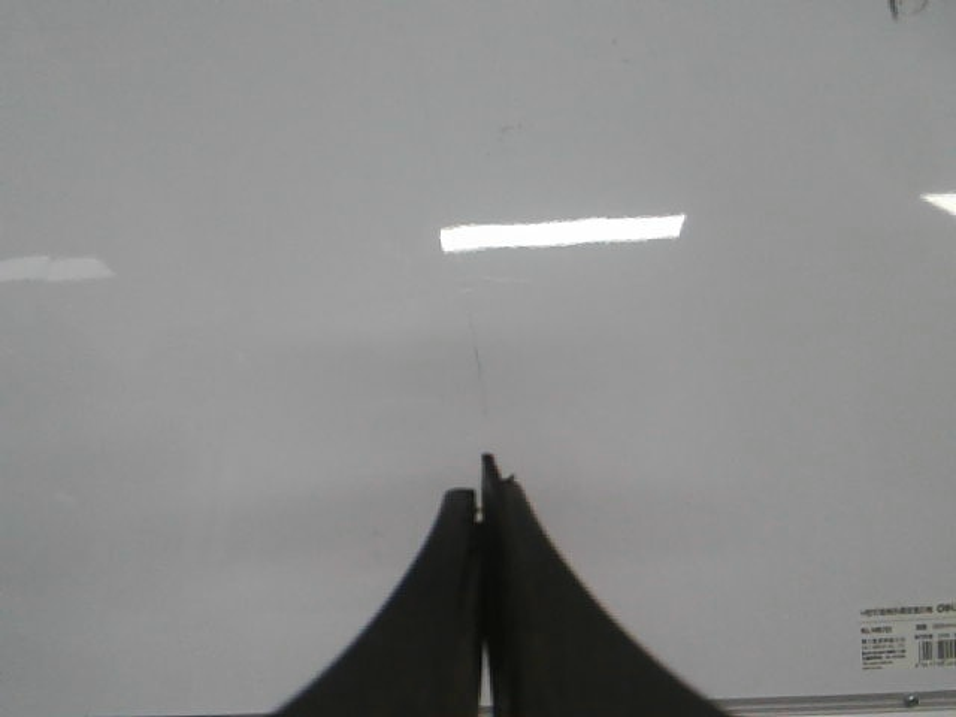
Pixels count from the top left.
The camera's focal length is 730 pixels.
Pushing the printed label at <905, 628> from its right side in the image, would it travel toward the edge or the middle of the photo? the middle
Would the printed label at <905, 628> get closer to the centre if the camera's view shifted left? no
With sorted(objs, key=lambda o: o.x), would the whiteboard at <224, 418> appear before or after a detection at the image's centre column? before
